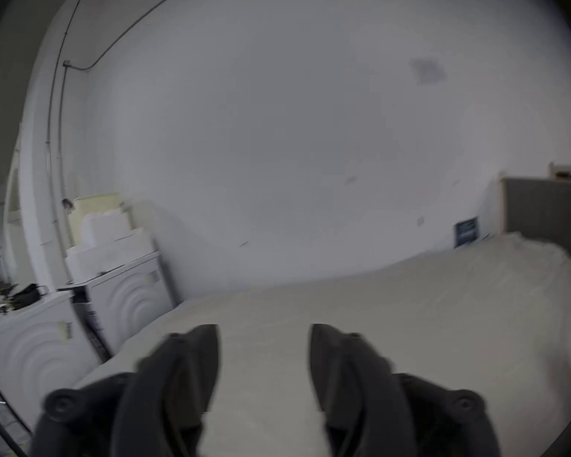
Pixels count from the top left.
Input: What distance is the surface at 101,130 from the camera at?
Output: In this image, the depth of the surface at 101,130 is roughly 1.271 m.
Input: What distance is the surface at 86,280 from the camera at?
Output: In this image, the depth of the surface at 86,280 is roughly 0.685 m.
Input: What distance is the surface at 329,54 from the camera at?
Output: In this image, the depth of the surface at 329,54 is roughly 0.889 m.
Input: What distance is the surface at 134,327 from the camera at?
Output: In this image, the depth of the surface at 134,327 is roughly 0.860 m.
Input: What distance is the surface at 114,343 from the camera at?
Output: In this image, the depth of the surface at 114,343 is roughly 0.704 m.
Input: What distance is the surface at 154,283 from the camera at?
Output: In this image, the depth of the surface at 154,283 is roughly 1.113 m.
